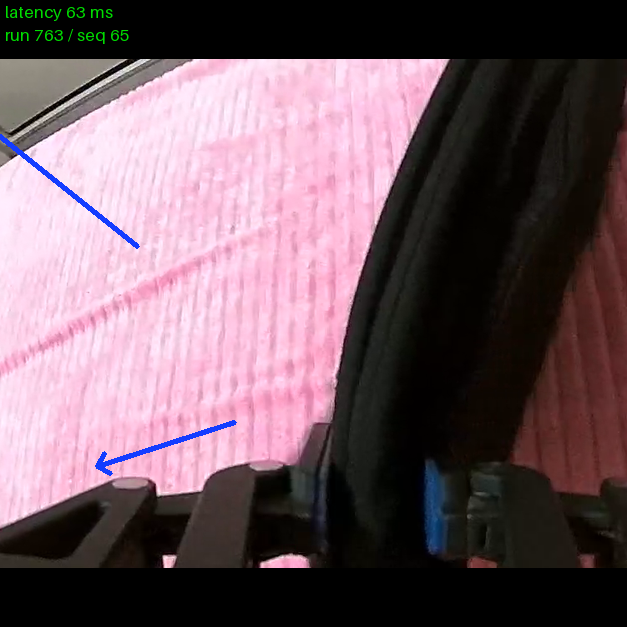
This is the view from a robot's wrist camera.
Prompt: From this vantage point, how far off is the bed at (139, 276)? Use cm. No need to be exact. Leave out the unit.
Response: 60

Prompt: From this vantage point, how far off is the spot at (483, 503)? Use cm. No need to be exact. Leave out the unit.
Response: 10

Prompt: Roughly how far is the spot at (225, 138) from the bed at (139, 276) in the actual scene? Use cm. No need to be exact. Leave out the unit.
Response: 16

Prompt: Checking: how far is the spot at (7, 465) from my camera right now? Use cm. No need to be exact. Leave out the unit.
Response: 60

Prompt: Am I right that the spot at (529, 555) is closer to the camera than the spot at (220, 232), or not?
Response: yep

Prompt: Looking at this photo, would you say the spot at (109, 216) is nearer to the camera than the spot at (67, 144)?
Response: yep

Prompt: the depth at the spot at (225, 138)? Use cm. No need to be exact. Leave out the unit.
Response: 62

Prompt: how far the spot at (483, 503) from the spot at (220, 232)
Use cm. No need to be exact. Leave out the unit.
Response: 49

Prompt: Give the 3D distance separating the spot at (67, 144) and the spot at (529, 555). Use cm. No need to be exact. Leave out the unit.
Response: 89

